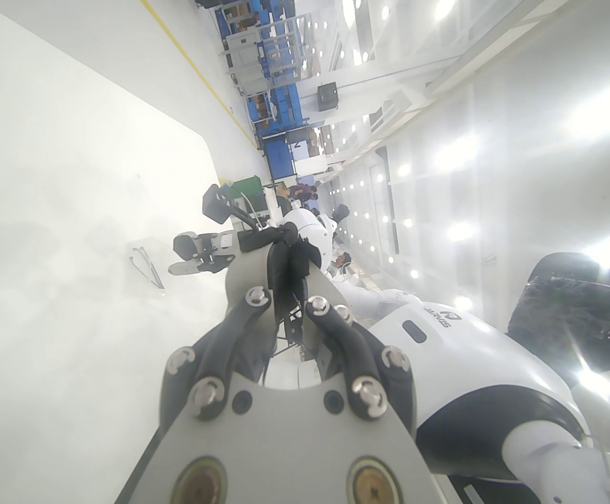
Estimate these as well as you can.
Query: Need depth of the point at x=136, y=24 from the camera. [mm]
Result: Roughly 1623 mm
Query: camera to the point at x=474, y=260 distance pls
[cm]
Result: Roughly 418.7 cm
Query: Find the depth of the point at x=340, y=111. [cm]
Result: Roughly 472.9 cm
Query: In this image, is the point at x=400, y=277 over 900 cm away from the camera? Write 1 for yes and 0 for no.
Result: 0
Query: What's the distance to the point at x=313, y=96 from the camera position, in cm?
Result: Roughly 456.8 cm
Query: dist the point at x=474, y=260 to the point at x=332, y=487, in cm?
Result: Roughly 546.2 cm
